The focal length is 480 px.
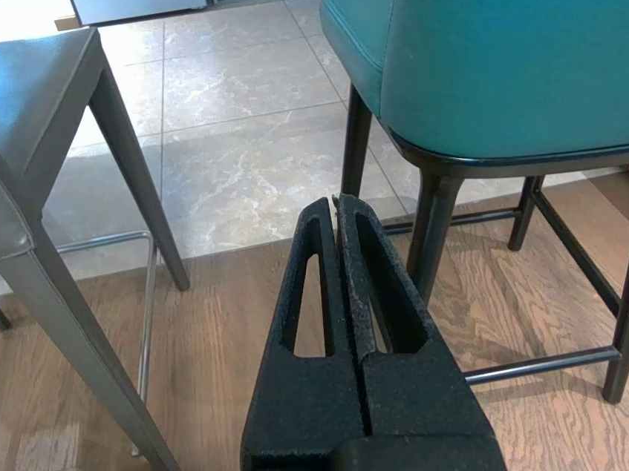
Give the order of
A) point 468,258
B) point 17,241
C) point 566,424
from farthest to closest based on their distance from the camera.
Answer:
point 468,258 > point 566,424 > point 17,241

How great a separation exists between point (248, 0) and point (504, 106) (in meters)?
2.26

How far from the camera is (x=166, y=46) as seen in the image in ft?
6.54

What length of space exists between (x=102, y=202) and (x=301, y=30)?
119.1cm

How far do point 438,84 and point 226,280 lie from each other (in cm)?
78.5

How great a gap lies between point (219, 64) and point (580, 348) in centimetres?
155.1

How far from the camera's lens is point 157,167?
1.38 m

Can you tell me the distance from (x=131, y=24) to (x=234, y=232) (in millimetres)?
1568

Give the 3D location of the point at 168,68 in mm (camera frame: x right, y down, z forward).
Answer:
(-569, -655, 1840)

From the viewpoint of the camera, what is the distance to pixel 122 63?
1.90 metres

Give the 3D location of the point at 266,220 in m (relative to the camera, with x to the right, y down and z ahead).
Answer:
(-0.120, -0.038, 1.194)

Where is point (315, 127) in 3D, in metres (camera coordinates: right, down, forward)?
(0.003, -0.338, 1.482)

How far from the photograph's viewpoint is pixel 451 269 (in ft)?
3.42

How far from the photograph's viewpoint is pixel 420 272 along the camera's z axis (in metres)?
0.56

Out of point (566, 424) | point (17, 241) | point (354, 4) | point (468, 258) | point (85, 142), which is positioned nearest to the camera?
point (17, 241)

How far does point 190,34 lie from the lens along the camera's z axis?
207.0 centimetres

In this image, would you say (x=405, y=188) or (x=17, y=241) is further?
(x=405, y=188)

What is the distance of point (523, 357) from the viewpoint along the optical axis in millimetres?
882

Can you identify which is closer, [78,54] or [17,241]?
[17,241]

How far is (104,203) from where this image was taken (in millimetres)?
1279

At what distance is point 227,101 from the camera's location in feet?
5.33

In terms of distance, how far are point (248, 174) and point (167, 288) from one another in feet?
1.38

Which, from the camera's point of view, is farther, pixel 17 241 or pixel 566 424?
pixel 566 424
